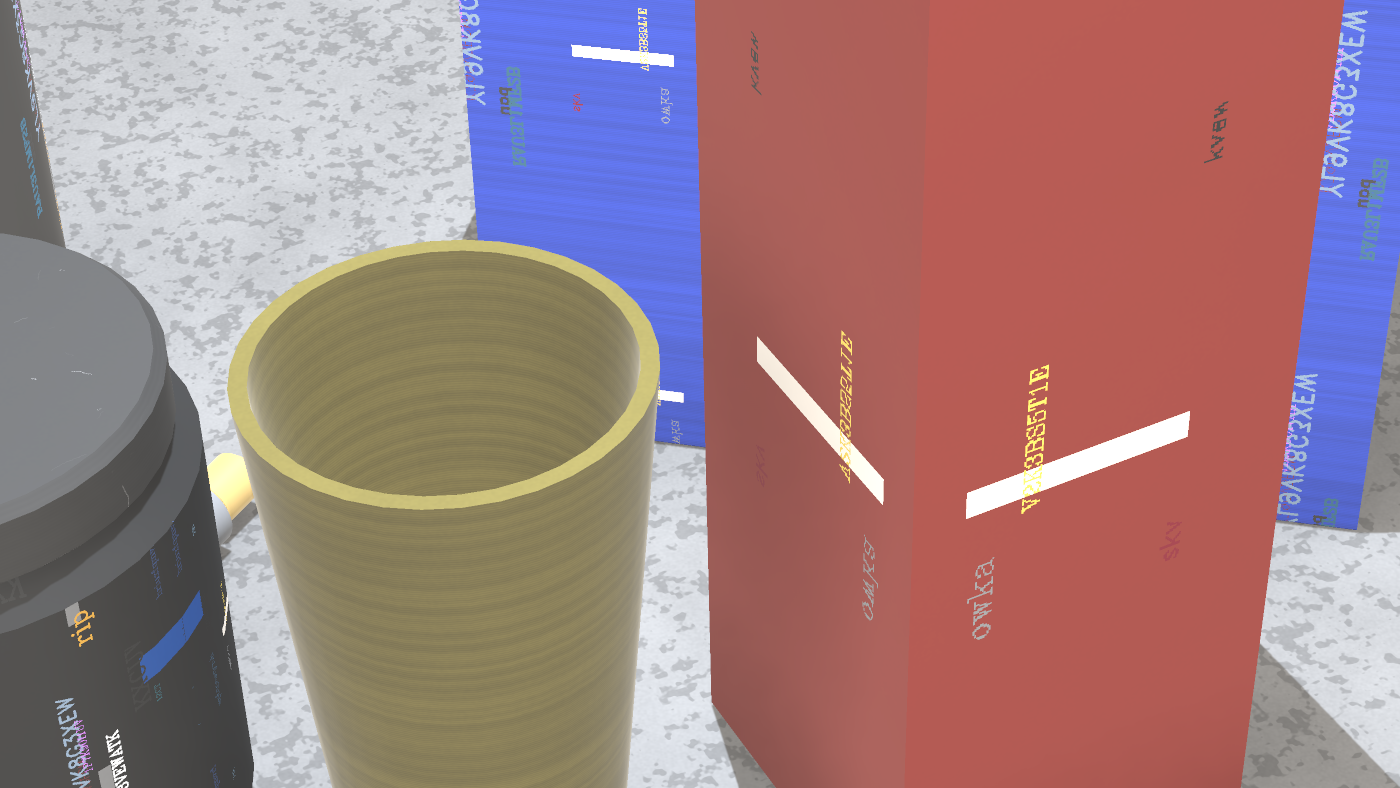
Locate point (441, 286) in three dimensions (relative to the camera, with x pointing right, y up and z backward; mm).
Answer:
(-42, 18, -500)

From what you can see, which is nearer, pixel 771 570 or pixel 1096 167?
pixel 1096 167

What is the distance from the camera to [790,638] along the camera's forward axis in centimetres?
52.4

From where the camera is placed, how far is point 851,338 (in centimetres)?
46.2

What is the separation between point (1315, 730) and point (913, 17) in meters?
0.209

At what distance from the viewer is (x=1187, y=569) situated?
502mm

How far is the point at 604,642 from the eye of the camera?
1.591ft

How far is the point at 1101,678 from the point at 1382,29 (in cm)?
12.6

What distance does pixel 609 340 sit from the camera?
490 millimetres

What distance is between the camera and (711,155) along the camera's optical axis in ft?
1.606

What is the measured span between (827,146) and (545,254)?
6.5 cm

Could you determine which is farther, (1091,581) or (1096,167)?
(1091,581)

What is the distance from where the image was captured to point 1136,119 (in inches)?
17.17

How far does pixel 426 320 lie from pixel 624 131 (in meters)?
0.095

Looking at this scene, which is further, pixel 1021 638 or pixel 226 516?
pixel 226 516

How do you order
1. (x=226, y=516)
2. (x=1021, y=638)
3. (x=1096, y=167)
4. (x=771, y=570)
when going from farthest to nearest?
(x=226, y=516) > (x=771, y=570) > (x=1021, y=638) > (x=1096, y=167)

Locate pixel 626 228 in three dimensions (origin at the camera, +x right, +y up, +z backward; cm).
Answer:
(-1.4, 3.2, -59.9)

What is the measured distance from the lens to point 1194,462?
487mm

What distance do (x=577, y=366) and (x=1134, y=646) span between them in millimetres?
103

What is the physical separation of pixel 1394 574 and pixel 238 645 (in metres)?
0.224

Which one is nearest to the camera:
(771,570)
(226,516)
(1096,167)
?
(1096,167)

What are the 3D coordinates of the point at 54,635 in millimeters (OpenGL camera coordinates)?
(-100, -38, -477)

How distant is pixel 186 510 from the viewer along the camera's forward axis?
19.47 inches
